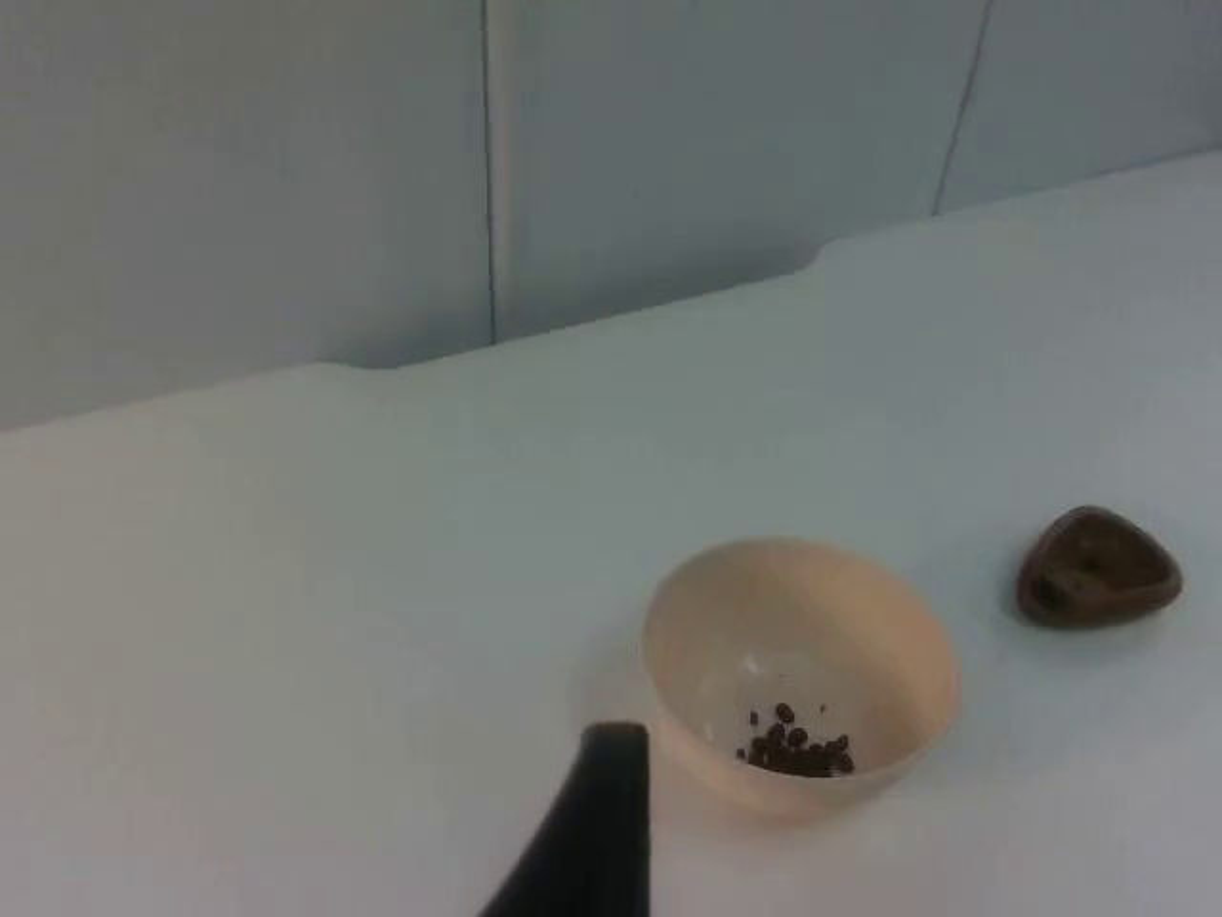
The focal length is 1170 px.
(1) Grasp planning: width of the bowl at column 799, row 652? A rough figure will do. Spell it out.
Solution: fourteen centimetres
